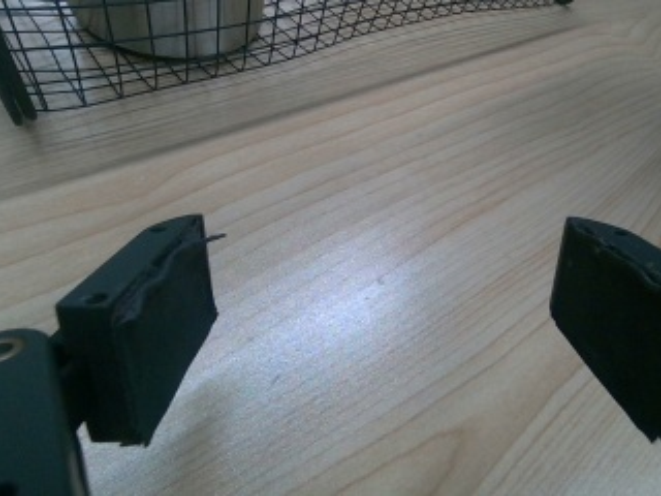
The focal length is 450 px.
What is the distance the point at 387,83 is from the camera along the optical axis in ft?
0.75

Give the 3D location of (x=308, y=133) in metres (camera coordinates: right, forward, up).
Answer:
(-0.009, 0.196, 0.050)

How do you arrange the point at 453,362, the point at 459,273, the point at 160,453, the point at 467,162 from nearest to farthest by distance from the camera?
the point at 160,453 → the point at 453,362 → the point at 459,273 → the point at 467,162

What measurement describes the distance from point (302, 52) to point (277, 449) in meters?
0.19

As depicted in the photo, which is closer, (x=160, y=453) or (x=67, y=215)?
(x=160, y=453)

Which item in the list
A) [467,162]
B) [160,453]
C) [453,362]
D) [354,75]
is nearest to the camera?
[160,453]

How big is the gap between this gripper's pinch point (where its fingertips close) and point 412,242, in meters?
0.06

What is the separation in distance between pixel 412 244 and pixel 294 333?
5.9 centimetres

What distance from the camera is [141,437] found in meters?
0.08

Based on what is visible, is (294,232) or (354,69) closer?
(294,232)

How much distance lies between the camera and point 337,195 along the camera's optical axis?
7.01 inches

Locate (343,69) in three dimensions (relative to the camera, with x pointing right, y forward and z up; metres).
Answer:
(0.007, 0.227, 0.091)

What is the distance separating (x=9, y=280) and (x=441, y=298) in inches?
5.36

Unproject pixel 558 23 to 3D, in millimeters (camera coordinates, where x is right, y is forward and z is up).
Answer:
(164, 311, 161)

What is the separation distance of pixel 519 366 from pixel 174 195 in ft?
0.44

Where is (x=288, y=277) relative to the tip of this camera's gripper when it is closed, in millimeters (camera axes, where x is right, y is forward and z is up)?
(-30, 42, -8)

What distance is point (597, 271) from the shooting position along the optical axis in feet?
0.27

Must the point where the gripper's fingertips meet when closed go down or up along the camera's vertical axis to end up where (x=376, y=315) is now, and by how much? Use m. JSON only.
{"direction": "down", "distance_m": 0.021}

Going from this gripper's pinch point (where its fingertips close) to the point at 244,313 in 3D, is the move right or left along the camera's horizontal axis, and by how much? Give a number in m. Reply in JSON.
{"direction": "left", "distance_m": 0.043}

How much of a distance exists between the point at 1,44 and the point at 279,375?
130 millimetres

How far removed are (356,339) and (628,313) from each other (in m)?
0.08

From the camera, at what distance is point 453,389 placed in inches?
5.54

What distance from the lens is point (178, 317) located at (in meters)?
0.09

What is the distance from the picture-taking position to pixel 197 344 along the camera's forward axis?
102 mm

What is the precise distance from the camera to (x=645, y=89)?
0.28m

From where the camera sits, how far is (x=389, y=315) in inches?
5.98

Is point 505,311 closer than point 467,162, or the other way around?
point 505,311
